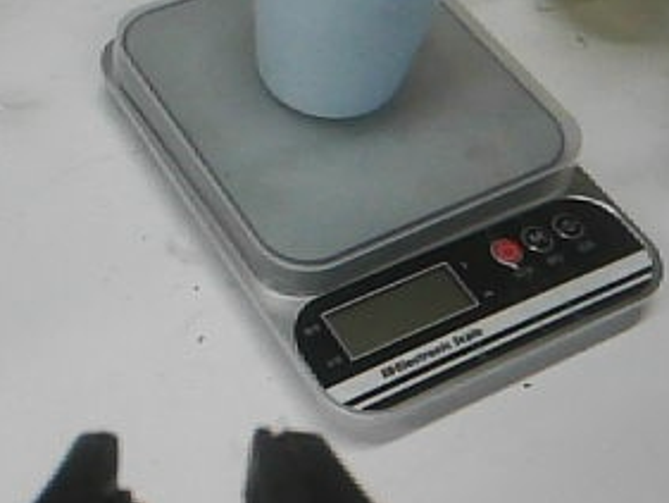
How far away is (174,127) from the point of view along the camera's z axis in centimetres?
43.3

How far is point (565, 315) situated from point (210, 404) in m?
0.130

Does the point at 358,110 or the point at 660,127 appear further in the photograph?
the point at 660,127

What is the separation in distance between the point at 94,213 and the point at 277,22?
4.16 inches

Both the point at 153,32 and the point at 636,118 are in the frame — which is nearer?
the point at 153,32

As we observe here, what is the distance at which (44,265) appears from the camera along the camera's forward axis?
430 millimetres

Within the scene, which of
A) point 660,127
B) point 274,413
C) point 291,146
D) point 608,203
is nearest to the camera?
point 274,413

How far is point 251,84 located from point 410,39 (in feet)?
0.223

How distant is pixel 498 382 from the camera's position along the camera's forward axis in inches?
16.79

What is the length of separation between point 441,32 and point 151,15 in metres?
0.119

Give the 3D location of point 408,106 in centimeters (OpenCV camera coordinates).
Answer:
(2.8, -5.6, 45.7)

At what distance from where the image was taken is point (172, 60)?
1.487 feet

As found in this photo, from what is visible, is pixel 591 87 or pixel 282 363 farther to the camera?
pixel 591 87

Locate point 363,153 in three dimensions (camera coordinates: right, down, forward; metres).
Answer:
(0.010, -0.036, 0.438)

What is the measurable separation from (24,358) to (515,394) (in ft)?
0.574

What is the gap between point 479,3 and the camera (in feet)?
1.826

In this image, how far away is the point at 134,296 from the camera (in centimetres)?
42.7

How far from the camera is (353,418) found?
15.31 inches

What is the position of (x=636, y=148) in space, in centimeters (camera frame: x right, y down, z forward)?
(12.6, -4.3, 51.2)

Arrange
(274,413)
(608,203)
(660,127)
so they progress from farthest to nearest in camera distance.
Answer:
(660,127)
(608,203)
(274,413)

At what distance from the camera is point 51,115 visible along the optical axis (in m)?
0.476

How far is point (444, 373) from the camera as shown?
40.4cm

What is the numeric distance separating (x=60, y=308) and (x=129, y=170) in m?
0.072
